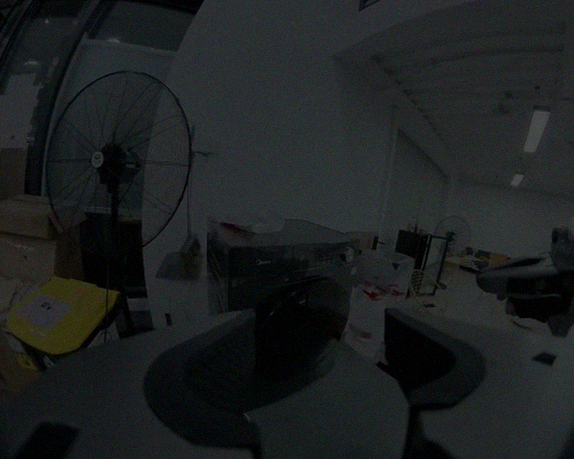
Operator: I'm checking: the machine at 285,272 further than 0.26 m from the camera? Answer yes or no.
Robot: Yes.
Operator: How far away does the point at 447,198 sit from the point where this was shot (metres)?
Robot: Roughly 4.02 m.
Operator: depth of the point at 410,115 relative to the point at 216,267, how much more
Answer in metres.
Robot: Roughly 1.37 m.
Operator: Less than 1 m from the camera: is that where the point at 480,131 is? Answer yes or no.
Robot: No.
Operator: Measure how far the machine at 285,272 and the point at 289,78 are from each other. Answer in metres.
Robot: Roughly 1.44 m.
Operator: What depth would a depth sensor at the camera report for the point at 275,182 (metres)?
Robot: Roughly 1.39 m.
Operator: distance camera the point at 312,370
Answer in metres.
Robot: Roughly 0.84 m.
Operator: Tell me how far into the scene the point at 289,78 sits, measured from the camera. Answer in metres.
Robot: Roughly 1.21 m.
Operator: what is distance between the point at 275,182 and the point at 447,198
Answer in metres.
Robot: Roughly 5.35 m.
